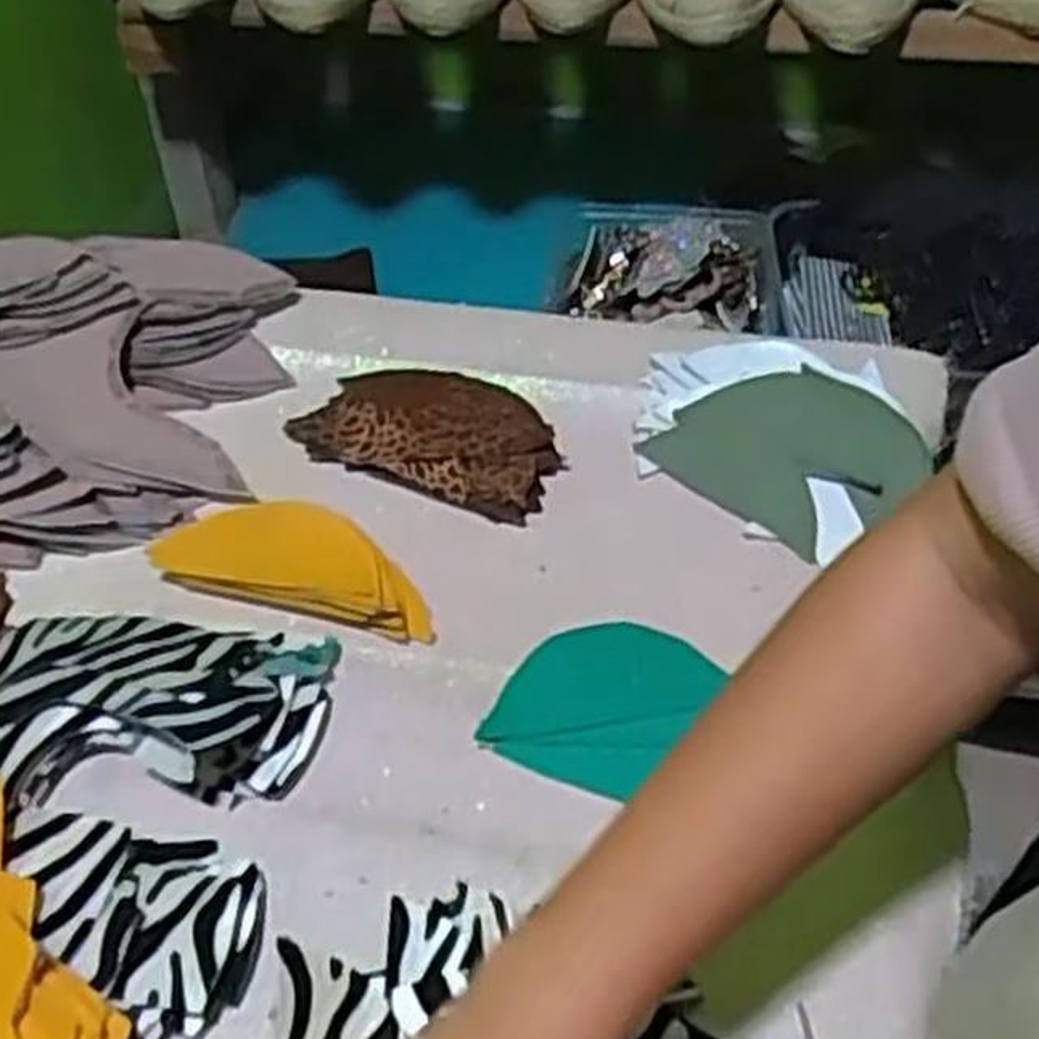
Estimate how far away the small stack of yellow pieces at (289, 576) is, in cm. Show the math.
Edges: (147, 545), (432, 616)
True size ≈ 14.3 cm
Size in pixels = √((432 - 147)² + (616 - 545)²) = 294 px
Focal length ≈ 1290 px
Depth = focal length × true size / size in pixels = 1290 × 14.3 / 294 = 62.7 cm
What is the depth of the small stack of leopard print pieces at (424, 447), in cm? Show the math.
Edges: (284, 423), (540, 509)
True size ≈ 14.6 cm
Size in pixels = √((540 - 284)² + (509 - 423)²) = 270 px
Depth = focal length × true size / size in pixels = 1290 × 14.6 / 270 = 69.8 cm
